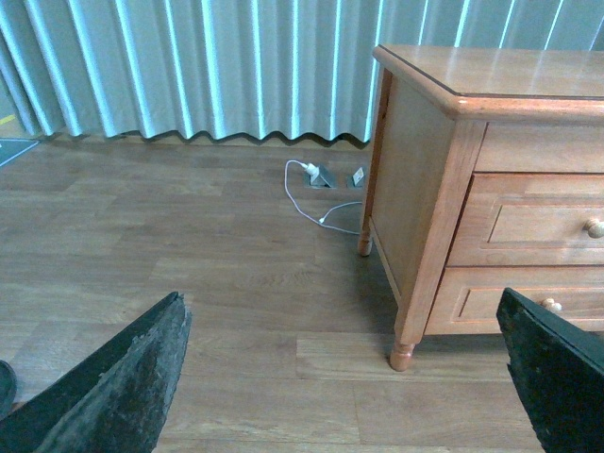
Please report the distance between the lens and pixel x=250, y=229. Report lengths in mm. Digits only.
1125
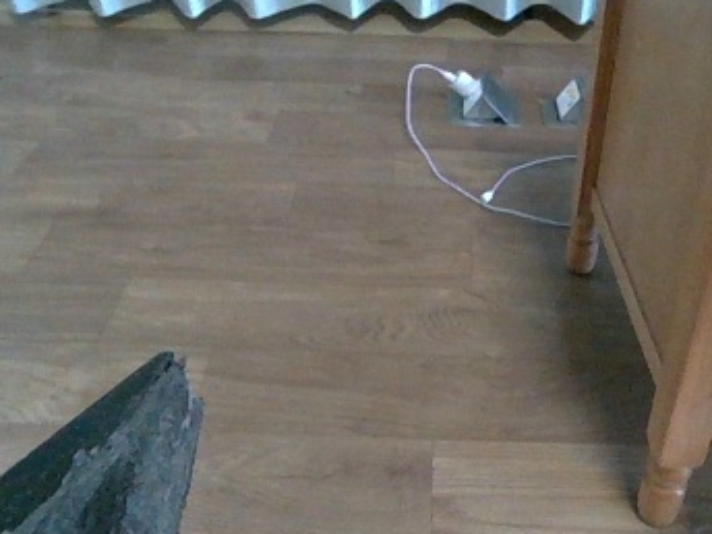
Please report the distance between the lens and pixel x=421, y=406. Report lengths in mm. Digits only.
837
